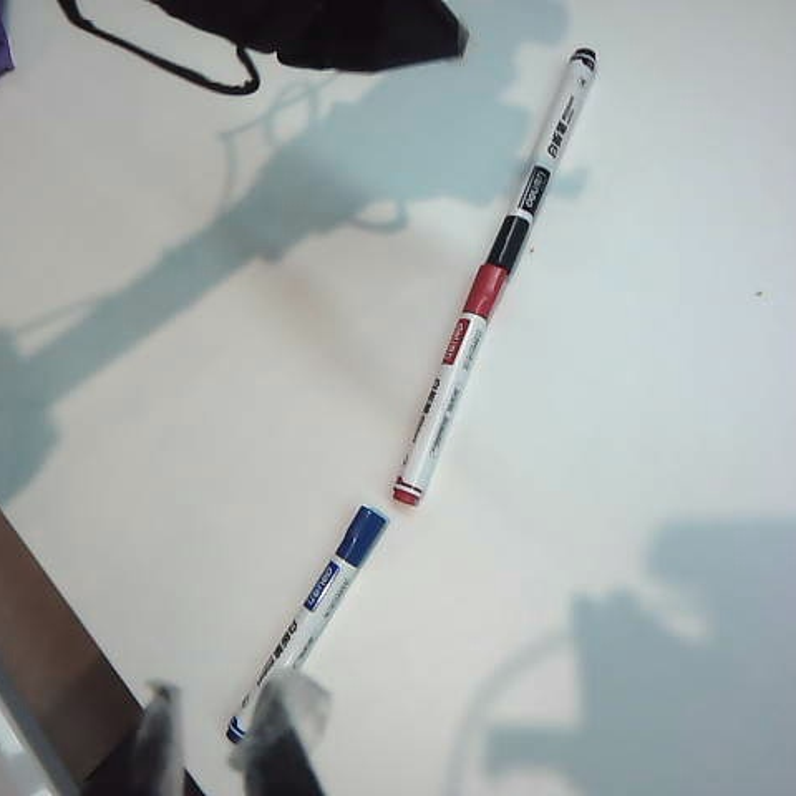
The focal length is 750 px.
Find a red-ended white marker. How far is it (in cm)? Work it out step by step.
Position in the image: (465, 344)
Endpoints: (402, 502), (587, 49)
Size in the image = √((587 - 402)² + (502 - 49)²) = 489 px
True size ≈ 29.0 cm
Distance from the camera = focal length · true size / size in the image = 750 · 29.0 / 489 = 44.5 cm
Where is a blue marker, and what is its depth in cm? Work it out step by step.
Position in the image: (368, 523)
Endpoints: (235, 742), (377, 510)
Size in the image = √((377 - 235)² + (742 - 510)²) = 272 px
True size ≈ 14.7 cm
Distance from the camera = focal length · true size / size in the image = 750 · 14.7 / 272 = 40.5 cm
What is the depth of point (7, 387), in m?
0.539
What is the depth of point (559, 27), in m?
0.476
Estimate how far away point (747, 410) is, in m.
0.383
